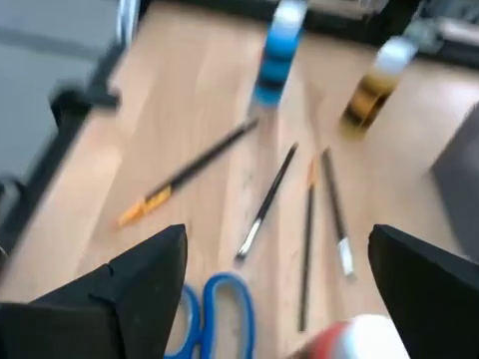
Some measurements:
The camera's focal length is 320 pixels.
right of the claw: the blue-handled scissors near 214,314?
no

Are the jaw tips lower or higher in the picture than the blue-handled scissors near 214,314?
higher

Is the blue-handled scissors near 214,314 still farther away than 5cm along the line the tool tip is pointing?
yes

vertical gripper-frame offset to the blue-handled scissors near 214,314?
down: 10.2cm

